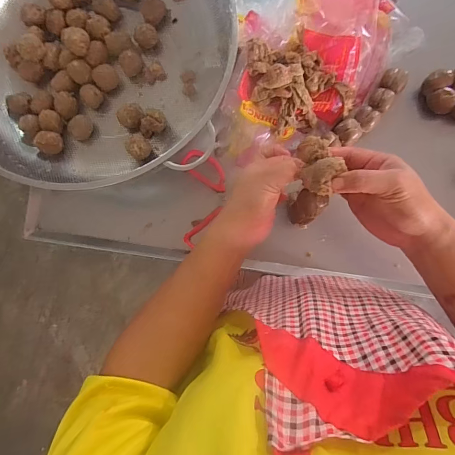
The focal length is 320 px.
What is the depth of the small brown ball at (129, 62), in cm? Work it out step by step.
Edges: (125, 50), (137, 76)
Physical size ≈ 4.3 cm
Apparent size = √((137 - 125)² + (76 - 50)²) = 29 px
Depth = focal length × physical size / apparent size = 320 × 4.3 / 29 = 47.4 cm
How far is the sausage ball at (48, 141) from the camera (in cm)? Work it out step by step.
Edges: (33, 143), (63, 143)
Physical size ≈ 4.6 cm
Apparent size = 63 - 33 = 30 px
Depth = focal length × physical size / apparent size = 320 × 4.6 / 30 = 49.1 cm
